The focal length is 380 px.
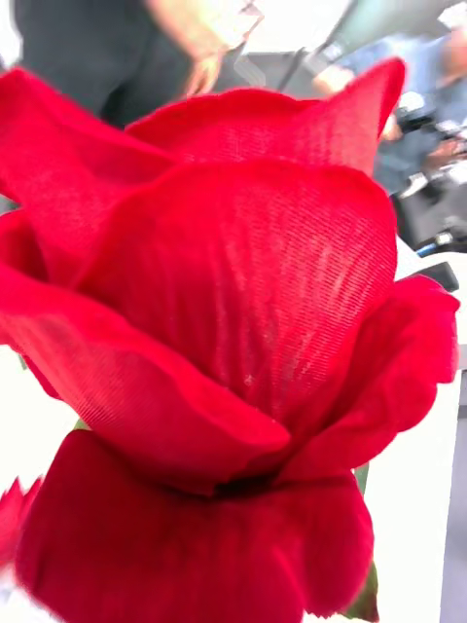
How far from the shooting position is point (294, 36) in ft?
12.706

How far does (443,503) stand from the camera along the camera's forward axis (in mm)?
631

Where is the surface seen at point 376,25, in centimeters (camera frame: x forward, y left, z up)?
(443.6, -170.0, 336.9)

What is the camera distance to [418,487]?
24.53 inches

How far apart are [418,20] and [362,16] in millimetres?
661

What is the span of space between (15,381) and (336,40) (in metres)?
5.801

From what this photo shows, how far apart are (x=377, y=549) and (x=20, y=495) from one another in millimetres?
468

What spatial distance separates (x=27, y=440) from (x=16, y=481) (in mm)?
85

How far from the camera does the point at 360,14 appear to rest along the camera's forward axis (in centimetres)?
448.6

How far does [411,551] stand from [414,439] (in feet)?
0.635

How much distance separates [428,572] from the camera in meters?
0.542

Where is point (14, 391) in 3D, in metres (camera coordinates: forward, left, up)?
(0.406, 0.233, -0.086)

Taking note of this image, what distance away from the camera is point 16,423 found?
1.283 ft

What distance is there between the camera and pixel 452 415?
78.4cm

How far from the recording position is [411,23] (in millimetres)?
4238

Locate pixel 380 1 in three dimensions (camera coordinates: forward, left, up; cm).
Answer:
(431.4, -170.7, 355.2)

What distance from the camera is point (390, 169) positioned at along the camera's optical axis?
151.2 cm

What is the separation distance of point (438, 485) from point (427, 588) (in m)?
0.172
